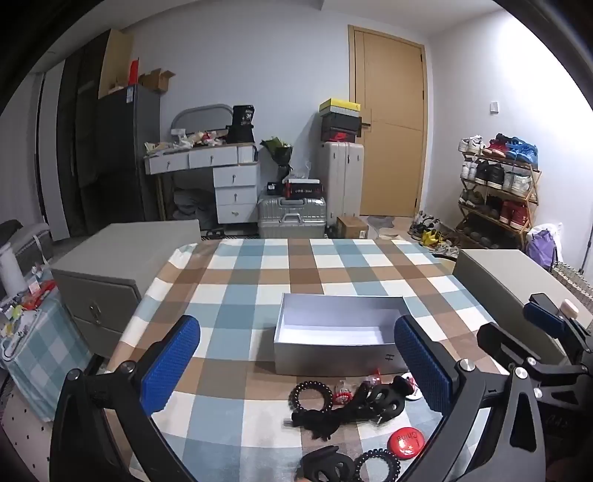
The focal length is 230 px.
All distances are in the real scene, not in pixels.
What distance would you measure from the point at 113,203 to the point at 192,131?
39.22 inches

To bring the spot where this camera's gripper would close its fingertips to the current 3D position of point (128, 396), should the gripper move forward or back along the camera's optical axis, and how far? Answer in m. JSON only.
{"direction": "back", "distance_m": 0.085}

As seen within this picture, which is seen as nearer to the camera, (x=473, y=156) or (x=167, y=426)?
(x=167, y=426)

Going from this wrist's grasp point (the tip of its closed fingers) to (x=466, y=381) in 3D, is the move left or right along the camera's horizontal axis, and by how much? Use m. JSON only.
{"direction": "right", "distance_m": 0.058}

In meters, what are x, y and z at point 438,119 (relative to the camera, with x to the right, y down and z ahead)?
(1.497, -1.426, 1.767)

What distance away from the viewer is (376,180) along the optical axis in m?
2.189

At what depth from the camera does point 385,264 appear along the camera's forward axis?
0.535 metres

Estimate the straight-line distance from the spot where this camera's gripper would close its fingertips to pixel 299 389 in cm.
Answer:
16.9

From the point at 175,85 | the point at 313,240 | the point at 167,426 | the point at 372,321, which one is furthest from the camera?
the point at 175,85

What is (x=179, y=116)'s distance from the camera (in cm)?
165.8

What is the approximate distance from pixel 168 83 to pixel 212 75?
19.26 inches

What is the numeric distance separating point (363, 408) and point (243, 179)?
1694mm

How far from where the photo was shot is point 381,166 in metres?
2.121

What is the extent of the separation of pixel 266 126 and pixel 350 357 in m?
2.103

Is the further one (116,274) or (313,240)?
(313,240)

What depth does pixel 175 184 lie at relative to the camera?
196.9 cm

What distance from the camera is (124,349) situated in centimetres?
26.2

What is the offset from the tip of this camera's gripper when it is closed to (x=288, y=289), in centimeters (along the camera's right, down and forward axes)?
(-1.6, 3.4, 31.2)

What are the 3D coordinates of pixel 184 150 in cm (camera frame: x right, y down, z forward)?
(-87.9, -80.5, 149.6)

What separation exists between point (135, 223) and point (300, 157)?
1.700 metres

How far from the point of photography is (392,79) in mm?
1677

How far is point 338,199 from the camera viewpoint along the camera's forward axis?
5.652ft

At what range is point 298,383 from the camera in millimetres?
256

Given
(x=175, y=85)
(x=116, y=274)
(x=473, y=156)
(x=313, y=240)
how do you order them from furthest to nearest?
(x=175, y=85) > (x=473, y=156) > (x=313, y=240) > (x=116, y=274)

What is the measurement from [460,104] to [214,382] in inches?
99.32

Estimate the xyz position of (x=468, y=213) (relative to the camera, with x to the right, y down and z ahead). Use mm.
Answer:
(1416, -333, 1476)

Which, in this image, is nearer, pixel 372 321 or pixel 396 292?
pixel 372 321
